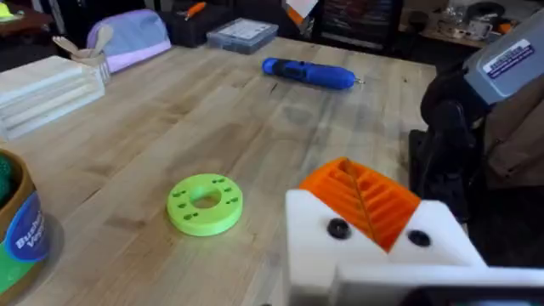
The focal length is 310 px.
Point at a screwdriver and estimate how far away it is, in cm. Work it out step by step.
Location: (308, 73)
Edges: (262, 65), (354, 81)
Size in pixels = √((354 - 262)² + (81 - 65)²) = 93 px
Real size ≈ 20.6 cm
Distance from the camera = focal length · real size / size in pixels = 310 · 20.6 / 93 = 68.7 cm
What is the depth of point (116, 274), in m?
0.30
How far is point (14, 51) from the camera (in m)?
2.58
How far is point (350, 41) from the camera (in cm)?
184.7
